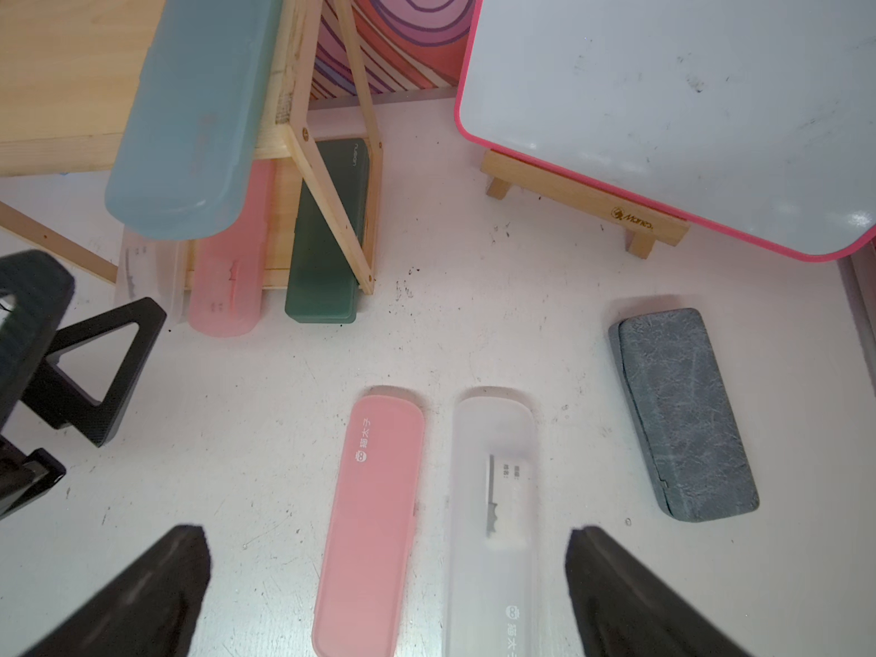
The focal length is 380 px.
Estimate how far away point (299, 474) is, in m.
0.380
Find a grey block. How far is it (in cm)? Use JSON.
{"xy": [684, 413], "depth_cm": 31.4}
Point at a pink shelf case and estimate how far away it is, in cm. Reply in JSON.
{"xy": [229, 277], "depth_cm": 40.6}
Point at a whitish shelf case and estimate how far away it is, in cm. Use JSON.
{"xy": [151, 272], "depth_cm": 42.7}
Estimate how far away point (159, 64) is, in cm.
23.0
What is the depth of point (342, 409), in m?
0.392
